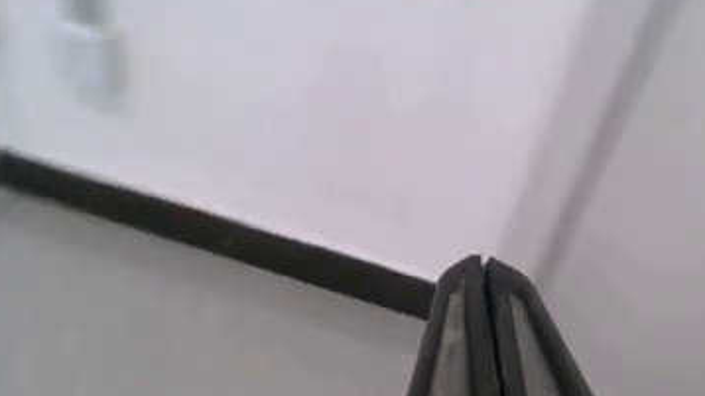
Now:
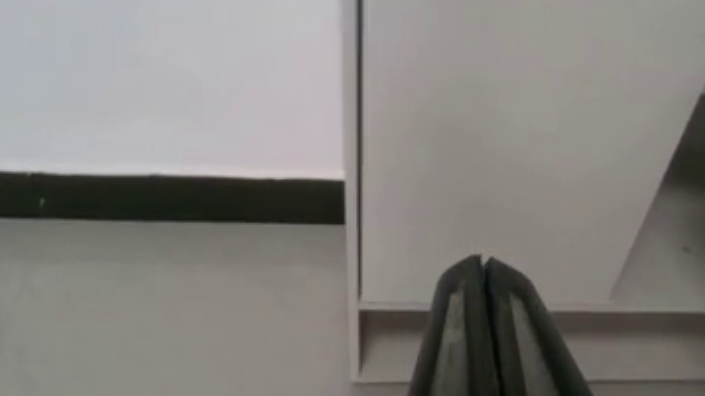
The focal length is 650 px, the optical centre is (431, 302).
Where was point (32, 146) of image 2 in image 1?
[240, 199]
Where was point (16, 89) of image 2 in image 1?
[248, 154]
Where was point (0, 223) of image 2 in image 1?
[187, 250]
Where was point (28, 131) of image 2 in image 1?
[242, 186]
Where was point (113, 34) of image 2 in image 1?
[343, 135]
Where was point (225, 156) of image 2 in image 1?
[392, 251]
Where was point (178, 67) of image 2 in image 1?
[383, 173]
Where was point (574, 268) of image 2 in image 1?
out of view
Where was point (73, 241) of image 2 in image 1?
[242, 282]
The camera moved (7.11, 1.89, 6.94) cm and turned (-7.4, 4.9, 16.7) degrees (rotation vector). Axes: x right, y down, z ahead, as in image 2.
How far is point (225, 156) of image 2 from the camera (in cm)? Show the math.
Match in image 1: (392, 251)
Lens distortion: small
Without the rotation = (392, 251) rotated by (7.4, -4.9, -16.7) degrees = (310, 187)
Parallax in x = 310 - 225 = 85 px
Pixels from centre = 310 - 431 = -121 px
Depth = (focal length * move right - pixels from centre * move ahead) / parallax = (650 * 7.11 - (-121) * 6.94) / 85 = (4621.5 - (-839.74)) / 85 = 5461.24 / 85 = 64.2 cm
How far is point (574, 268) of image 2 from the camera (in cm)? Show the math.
Match in image 1: out of view, so can't triangulate
Estimated depth: about 48.4 cm
